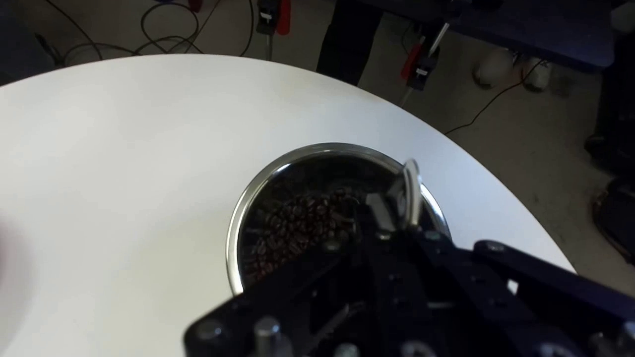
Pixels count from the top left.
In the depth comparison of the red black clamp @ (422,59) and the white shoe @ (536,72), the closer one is the red black clamp.
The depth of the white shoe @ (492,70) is 1.410 m.
